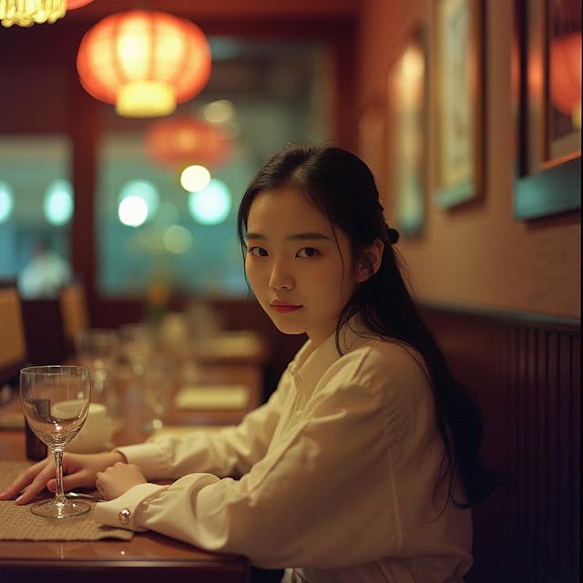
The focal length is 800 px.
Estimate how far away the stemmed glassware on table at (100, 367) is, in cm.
219.1
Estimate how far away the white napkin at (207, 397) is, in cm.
234.6
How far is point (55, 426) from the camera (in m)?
1.158
